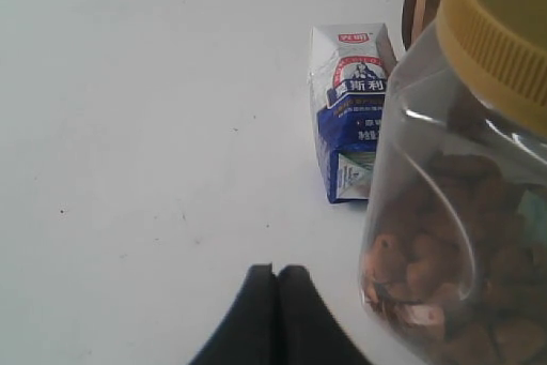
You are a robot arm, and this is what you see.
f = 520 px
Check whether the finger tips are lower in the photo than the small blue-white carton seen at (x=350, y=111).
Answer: Yes.
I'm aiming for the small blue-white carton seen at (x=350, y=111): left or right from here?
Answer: Right.
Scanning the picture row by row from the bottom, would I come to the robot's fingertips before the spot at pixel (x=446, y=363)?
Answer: No.
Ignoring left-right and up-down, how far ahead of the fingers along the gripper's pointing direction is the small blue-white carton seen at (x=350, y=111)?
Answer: Around 5.7 inches.
